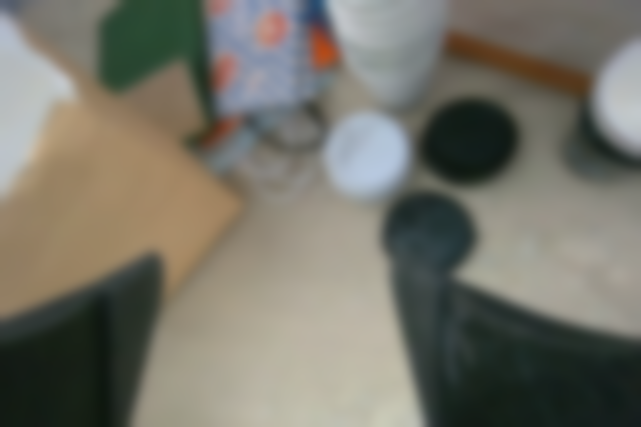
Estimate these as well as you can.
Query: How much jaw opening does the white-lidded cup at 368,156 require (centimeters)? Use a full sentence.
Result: A grasp on the white-lidded cup at 368,156 requires a jaw opening of about 9.1 centimetres.
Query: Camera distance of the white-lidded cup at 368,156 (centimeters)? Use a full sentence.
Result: The white-lidded cup at 368,156 has a depth from the camera of 39.6 centimetres.
